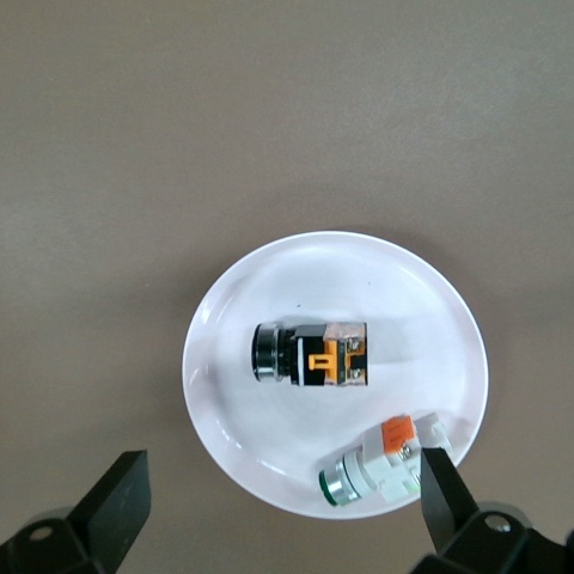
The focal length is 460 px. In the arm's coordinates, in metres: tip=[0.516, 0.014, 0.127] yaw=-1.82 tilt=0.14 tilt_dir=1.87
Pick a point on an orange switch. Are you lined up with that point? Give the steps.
Orange switch: at (313, 360)
Where the gripper would land: (314, 363)
Gap right in the picture ≈ 0.000 m
Gap up in the picture ≈ 0.001 m
Picture right, in the arm's axes = (cos(yaw), sin(yaw)) = (cos(-1.82), sin(-1.82)) = (-0.247, -0.969)
Picture up, in the arm's axes = (-sin(yaw), cos(yaw)) = (0.969, -0.247)
Move = gap right × picture right + gap up × picture up = 0.000 × (-0.247, -0.969) + 0.001 × (0.969, -0.247) = (0.001, 0.000) m
New position = tip + move = (0.516, 0.014) + (0.001, 0.000) = (0.517, 0.014) m
Length of the move = √(0.001² + 0.000²) = 0.001 m
Lined up (within 0.02 m)? 0.001 < 0.02, so yes
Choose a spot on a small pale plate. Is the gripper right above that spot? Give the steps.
Small pale plate: at (226, 413)
Where the gripper would land: (314, 363)
Gap right in the picture ≈ -0.061 m
Gap up in the picture ≈ -0.047 m
Picture right, in the arm's axes = (cos(yaw), sin(yaw)) = (cos(-1.82), sin(-1.82)) = (-0.247, -0.969)
Picture up, in the arm's axes = (-sin(yaw), cos(yaw)) = (0.969, -0.247)
Move = gap right × picture right + gap up × picture up = -0.061 × (-0.247, -0.969) + (-0.047) × (0.969, -0.247) = (-0.030, 0.071) m
New position = tip + move = (0.516, 0.014) + (-0.030, 0.071) = (0.486, 0.085) m
Length of the move = √((-0.030)² + 0.071²) = 0.077 m
Lined up (within 0.02 m)? 0.077 ≥ 0.02, so no
